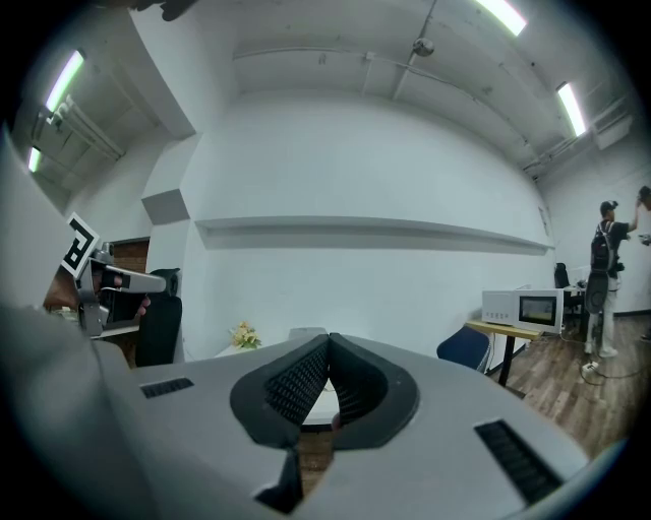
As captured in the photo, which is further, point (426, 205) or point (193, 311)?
point (426, 205)

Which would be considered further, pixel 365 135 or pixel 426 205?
pixel 365 135

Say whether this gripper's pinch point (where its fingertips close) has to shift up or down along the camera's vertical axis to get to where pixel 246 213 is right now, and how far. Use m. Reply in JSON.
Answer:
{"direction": "up", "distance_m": 0.314}

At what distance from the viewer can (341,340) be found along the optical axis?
0.095m

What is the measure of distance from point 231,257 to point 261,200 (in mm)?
420

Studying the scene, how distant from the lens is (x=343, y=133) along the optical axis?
97.1 centimetres

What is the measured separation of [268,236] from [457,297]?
58.57 inches

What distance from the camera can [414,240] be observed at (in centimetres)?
102.6

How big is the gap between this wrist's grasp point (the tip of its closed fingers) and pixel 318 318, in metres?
0.849

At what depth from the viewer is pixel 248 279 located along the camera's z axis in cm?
89.7

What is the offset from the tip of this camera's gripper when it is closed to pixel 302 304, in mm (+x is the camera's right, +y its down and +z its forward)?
(-139, 219, 796)

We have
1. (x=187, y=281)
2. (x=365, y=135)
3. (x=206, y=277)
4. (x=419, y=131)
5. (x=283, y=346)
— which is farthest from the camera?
(x=419, y=131)

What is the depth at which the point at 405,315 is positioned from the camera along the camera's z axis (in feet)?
3.082

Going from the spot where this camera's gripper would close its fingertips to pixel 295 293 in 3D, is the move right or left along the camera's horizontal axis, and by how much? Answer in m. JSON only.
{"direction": "left", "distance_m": 0.183}

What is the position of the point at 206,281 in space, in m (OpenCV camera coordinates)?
(-0.799, 0.151, 0.870)

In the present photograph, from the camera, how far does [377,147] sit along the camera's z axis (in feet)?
3.183

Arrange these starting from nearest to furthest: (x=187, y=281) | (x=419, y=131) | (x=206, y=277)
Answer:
(x=187, y=281) < (x=206, y=277) < (x=419, y=131)

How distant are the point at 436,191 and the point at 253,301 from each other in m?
1.482

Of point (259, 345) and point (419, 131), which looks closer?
point (259, 345)

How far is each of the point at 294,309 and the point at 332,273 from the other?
0.317 m

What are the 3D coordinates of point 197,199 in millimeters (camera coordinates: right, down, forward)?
(-833, -387, 784)

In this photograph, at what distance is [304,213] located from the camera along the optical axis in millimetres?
824

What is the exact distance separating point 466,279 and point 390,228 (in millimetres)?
825

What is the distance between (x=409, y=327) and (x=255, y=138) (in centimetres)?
174.7

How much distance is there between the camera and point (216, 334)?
822mm

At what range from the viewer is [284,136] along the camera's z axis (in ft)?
3.035

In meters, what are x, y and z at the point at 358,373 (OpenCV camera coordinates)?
(0.018, 0.063, 0.073)
